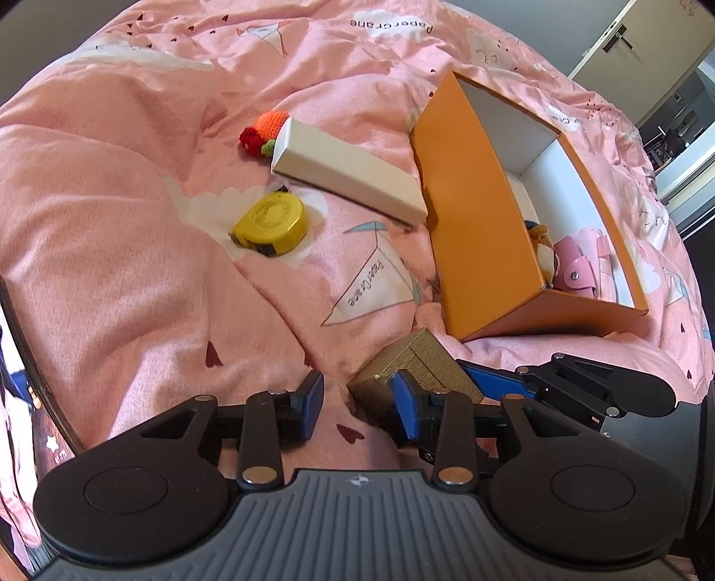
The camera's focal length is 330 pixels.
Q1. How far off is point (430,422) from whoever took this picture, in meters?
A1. 0.103m

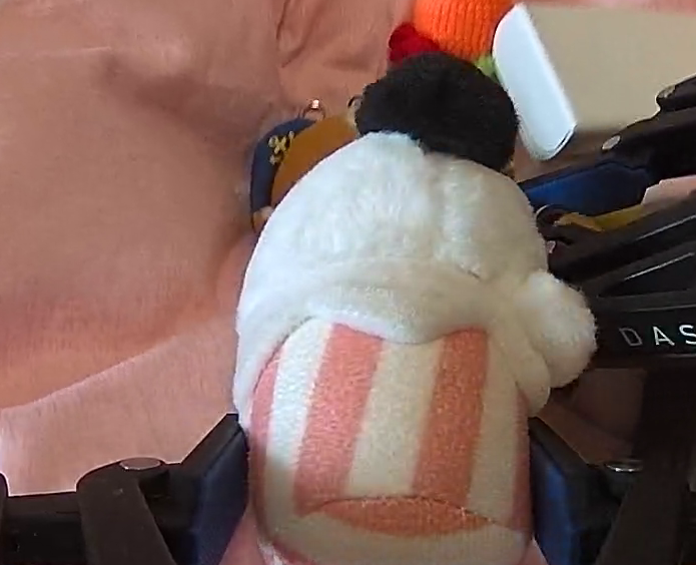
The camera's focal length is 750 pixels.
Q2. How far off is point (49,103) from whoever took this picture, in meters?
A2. 0.200m

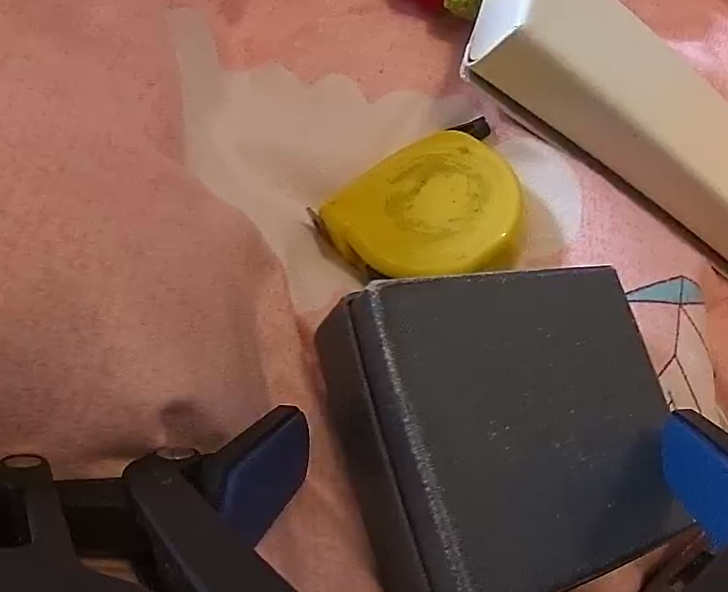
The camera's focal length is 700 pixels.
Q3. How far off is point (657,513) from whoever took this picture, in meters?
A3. 0.133m

